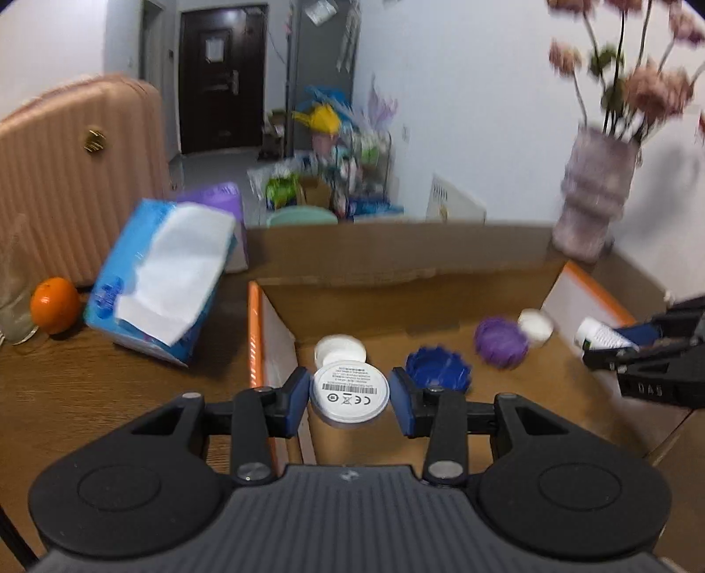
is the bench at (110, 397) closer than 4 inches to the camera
No.
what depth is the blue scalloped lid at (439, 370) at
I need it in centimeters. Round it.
25
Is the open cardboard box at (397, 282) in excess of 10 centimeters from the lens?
Yes.
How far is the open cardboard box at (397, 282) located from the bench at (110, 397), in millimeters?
265
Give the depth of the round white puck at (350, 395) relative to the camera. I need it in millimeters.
136
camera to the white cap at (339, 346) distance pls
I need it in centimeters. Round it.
27
